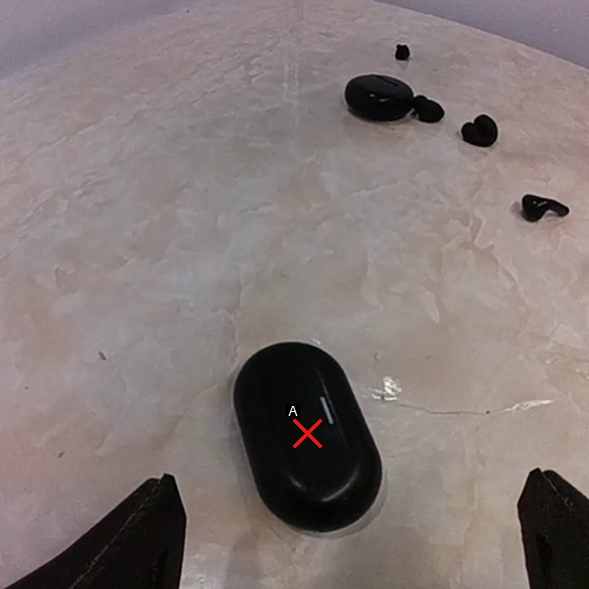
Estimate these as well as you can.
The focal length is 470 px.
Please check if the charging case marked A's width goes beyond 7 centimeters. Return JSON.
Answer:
{"result": false}
